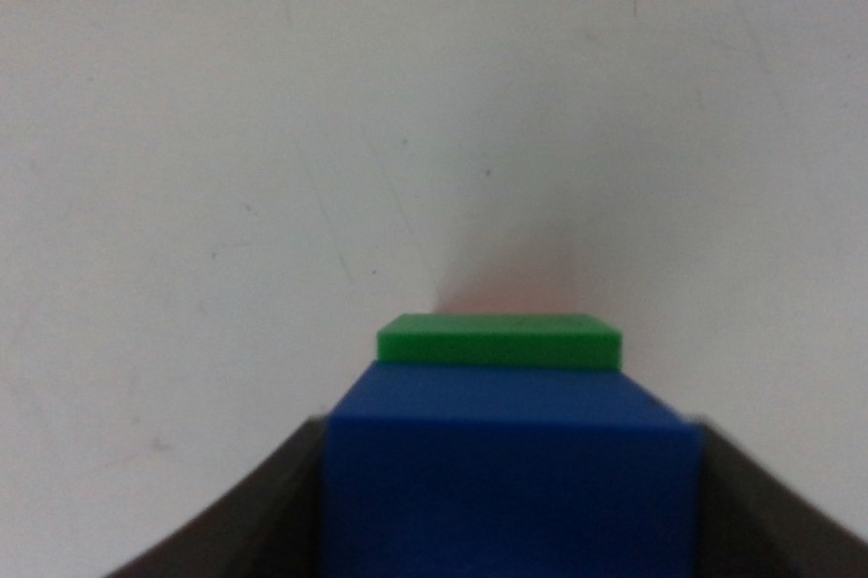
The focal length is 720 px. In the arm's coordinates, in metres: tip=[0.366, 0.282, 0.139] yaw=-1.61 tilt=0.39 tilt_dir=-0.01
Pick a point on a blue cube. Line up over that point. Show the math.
Blue cube: pixel (511, 471)
Where the gripper would land: (493, 488)
Gap right in the image ≈ 0.002 m
Gap up in the image ≈ 0.008 m
Image right, in the arm's axes = (cos(yaw), sin(yaw)) = (cos(-1.61), sin(-1.61)) = (-0.039, -0.999)
Image up, in the arm's axes = (-sin(yaw), cos(yaw)) = (0.999, -0.039)
Move = gap right × image right + gap up × image up = 0.002 × (-0.039, -0.999) + 0.008 × (0.999, -0.039) = (0.008, -0.002) m
Goal = tip + move = (0.366, 0.282) + (0.008, -0.002) = (0.374, 0.280) m
Length of the move = √(0.008² + (-0.002)²) = 0.008 m
Lined up already (within 0.02 m)? 0.008 < 0.02, so yes
